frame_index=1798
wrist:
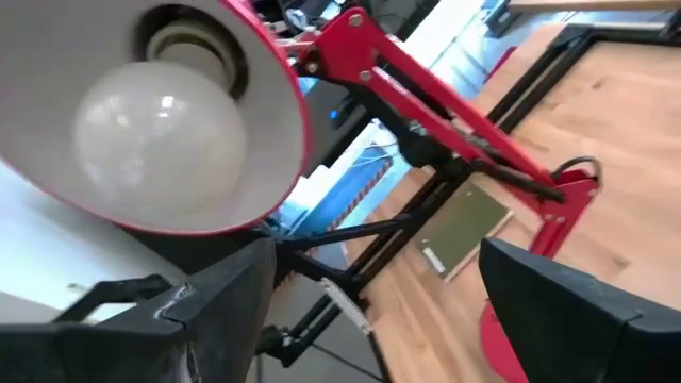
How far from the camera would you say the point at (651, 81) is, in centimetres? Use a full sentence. The point at (651, 81) lies at roughly 55.0 centimeters from the camera.
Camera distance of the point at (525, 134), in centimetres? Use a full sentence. From the lens, the point at (525, 134) is about 69.1 centimeters away.
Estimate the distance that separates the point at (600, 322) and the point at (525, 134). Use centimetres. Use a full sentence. Going straight from the point at (600, 322) to the point at (525, 134) covers 71.8 centimeters.
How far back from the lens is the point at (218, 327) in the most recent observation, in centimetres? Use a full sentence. The camera sees the point at (218, 327) in the most recent observation at a depth of 7.0 centimeters.
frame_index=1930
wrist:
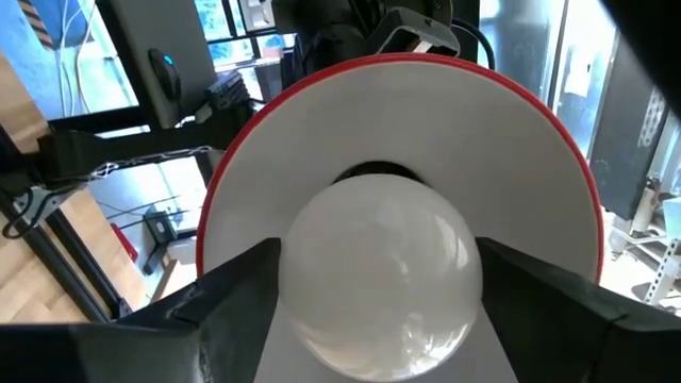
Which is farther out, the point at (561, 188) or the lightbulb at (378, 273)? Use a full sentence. Of the point at (561, 188) and the lightbulb at (378, 273), the more remote from the camera is the point at (561, 188).
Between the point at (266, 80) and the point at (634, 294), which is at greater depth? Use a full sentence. When the point at (266, 80) and the point at (634, 294) are compared by camera distance, the farther is the point at (266, 80).
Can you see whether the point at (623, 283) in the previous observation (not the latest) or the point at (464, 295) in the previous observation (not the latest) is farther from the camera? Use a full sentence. Comparing the point at (464, 295) in the previous observation (not the latest) and the point at (623, 283) in the previous observation (not the latest), the more distant object is the point at (464, 295) in the previous observation (not the latest).
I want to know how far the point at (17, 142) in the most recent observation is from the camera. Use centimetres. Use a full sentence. Along the camera's viewing axis, the point at (17, 142) in the most recent observation is 58.9 centimeters out.
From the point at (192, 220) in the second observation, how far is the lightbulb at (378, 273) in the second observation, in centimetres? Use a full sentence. The 3D distance between the point at (192, 220) in the second observation and the lightbulb at (378, 273) in the second observation comes to 300.8 centimeters.
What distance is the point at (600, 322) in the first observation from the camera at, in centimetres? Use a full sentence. The image puts the point at (600, 322) in the first observation at a depth of 6.1 centimeters.
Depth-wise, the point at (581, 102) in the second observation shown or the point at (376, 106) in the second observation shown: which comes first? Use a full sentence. For the point at (581, 102) in the second observation shown versus the point at (376, 106) in the second observation shown, closer to the camera is the point at (376, 106) in the second observation shown.
